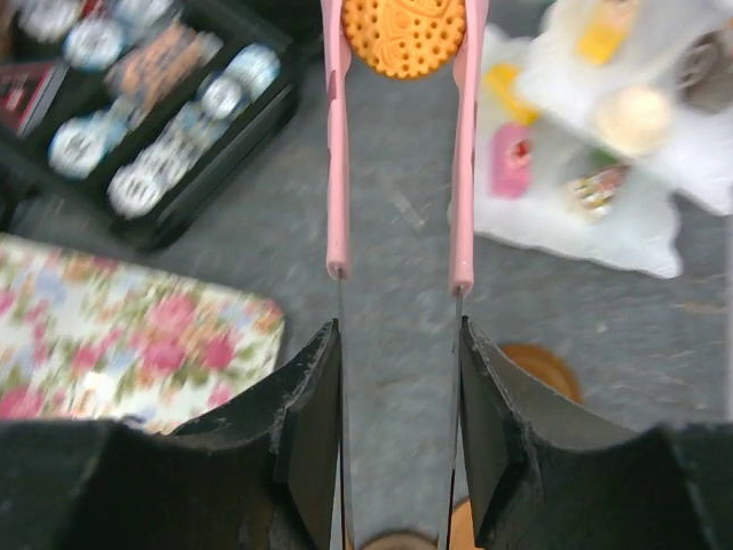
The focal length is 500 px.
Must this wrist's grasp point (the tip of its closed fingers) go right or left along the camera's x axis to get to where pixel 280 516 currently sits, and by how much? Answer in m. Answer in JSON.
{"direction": "left", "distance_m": 0.023}

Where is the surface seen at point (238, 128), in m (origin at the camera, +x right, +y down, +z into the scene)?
(-0.103, -0.120, 0.414)

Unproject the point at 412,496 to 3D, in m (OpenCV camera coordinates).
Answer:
(0.038, 0.180, 0.398)

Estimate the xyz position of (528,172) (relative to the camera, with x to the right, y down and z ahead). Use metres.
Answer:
(0.156, -0.098, 0.463)

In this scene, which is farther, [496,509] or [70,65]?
[70,65]

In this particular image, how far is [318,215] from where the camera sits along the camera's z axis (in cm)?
45.8

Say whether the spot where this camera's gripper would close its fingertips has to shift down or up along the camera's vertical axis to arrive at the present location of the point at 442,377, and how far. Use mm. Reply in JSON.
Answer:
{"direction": "down", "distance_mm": 73}

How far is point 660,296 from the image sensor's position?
1.607 ft

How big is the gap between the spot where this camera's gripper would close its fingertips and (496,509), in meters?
0.073

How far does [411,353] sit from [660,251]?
282mm

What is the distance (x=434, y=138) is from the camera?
1.651 feet

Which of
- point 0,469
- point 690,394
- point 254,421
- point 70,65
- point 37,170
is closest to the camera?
point 0,469

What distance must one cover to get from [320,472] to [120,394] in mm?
343

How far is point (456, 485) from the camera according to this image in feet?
1.327

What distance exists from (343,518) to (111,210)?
0.964 feet

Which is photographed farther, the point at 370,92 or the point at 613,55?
the point at 370,92

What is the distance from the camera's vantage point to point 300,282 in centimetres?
43.7

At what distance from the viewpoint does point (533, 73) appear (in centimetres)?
36.8

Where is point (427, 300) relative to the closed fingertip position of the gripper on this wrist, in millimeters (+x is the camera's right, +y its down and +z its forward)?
(46, 6, 300)

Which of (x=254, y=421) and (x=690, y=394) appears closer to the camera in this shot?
(x=254, y=421)

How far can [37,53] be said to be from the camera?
1.338 feet

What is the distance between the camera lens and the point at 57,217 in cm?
41.9

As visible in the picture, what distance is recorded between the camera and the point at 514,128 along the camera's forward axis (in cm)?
47.7

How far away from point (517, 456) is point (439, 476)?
37.0cm

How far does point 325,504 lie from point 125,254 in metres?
0.369

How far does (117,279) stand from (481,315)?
12.18 inches

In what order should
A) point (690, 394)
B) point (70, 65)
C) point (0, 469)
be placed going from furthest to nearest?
point (690, 394) → point (70, 65) → point (0, 469)
